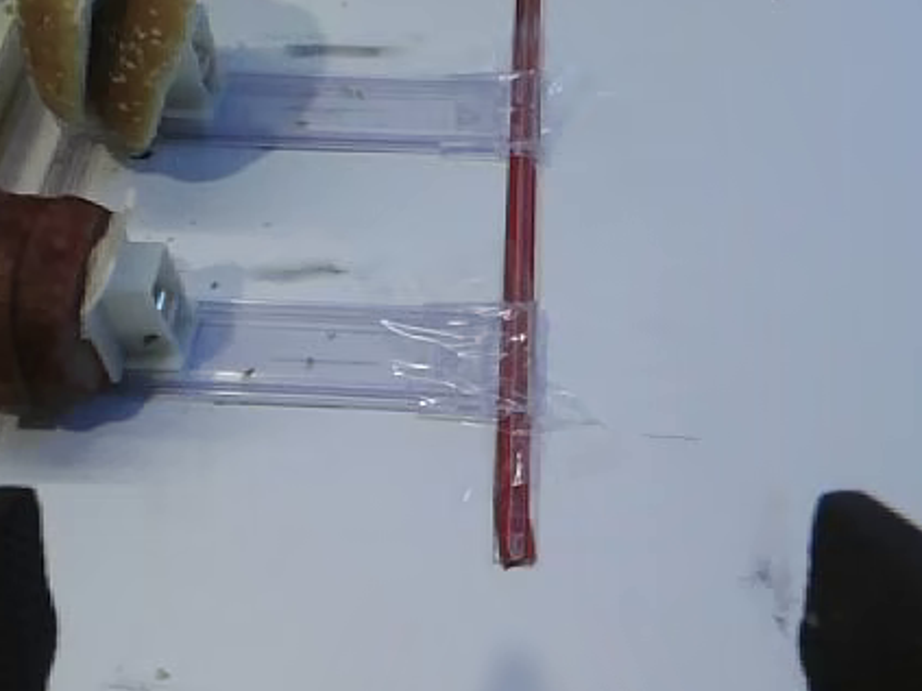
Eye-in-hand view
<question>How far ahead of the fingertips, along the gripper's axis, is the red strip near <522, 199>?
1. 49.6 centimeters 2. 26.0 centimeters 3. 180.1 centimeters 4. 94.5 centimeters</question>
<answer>2</answer>
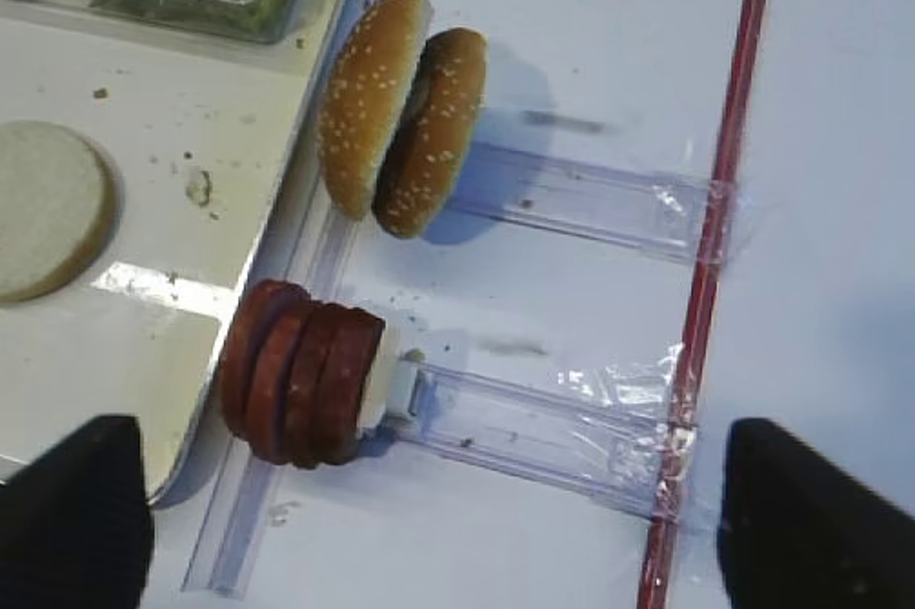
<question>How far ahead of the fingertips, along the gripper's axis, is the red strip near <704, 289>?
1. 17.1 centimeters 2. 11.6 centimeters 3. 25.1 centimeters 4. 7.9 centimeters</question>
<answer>3</answer>
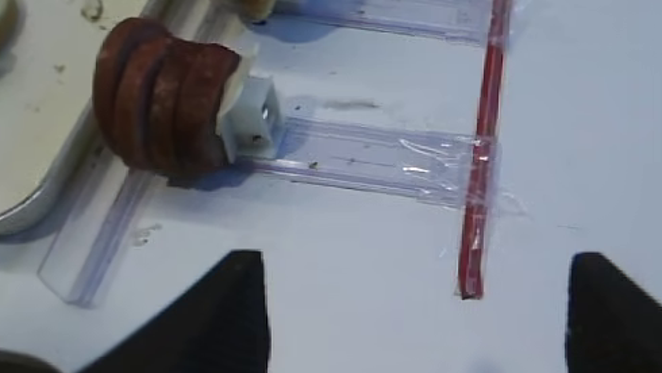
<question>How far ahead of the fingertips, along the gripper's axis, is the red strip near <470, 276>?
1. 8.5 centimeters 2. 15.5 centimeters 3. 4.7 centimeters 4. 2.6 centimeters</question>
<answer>2</answer>
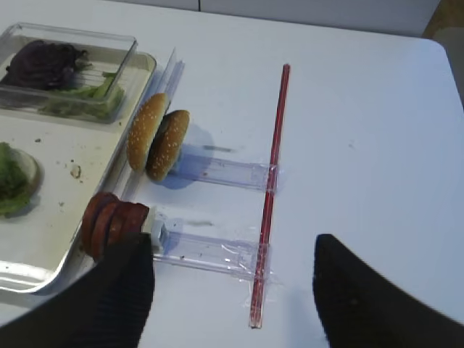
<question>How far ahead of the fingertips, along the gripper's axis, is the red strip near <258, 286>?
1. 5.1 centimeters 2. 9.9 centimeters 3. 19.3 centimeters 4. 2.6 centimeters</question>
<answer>3</answer>
